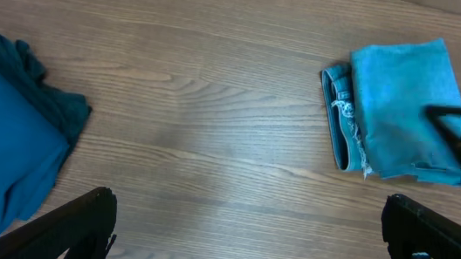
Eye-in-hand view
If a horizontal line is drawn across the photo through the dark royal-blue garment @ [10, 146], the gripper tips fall below it.
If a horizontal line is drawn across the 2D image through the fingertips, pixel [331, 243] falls below it.
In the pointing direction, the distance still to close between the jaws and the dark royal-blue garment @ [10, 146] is 20.8 centimeters.
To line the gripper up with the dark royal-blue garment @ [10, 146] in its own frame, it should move 28.9 centimeters to the left and 12.3 centimeters down.
